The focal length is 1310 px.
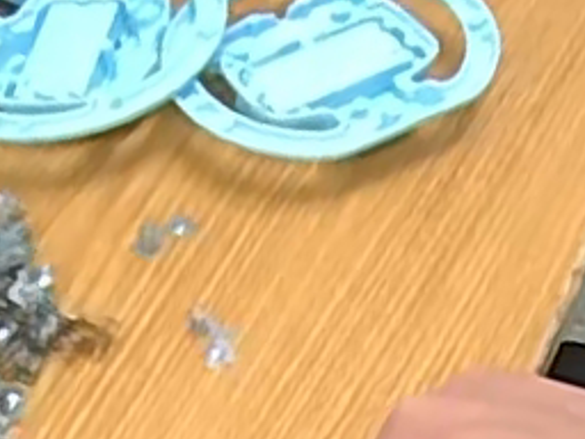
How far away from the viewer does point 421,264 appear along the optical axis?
390 millimetres

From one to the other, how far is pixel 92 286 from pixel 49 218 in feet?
0.119

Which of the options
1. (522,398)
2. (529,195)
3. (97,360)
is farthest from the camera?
(529,195)

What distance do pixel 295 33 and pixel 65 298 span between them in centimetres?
13.4

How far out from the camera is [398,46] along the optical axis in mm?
443

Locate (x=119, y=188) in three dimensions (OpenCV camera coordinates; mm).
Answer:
(-55, -10, 416)

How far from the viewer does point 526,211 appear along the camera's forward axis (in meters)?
0.405

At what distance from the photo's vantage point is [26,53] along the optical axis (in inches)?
17.85

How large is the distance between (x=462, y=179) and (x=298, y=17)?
87 mm

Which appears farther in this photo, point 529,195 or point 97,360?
point 529,195

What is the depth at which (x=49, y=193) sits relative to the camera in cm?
41.7

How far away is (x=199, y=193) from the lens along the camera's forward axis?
41.4cm

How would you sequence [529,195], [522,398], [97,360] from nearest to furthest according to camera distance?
[522,398], [97,360], [529,195]

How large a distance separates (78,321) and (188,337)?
0.032m

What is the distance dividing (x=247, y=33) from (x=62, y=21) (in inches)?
2.63

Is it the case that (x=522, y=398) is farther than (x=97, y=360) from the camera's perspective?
No

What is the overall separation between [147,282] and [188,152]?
57 mm

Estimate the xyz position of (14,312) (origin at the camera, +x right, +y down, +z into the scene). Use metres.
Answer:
(-0.079, 0.026, 0.365)

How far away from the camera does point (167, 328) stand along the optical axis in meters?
0.369

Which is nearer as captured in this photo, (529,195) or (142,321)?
(142,321)

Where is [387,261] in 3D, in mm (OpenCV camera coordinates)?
(28, 13, 391)

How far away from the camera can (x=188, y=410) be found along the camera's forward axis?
34.6cm

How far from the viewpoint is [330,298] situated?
381 mm
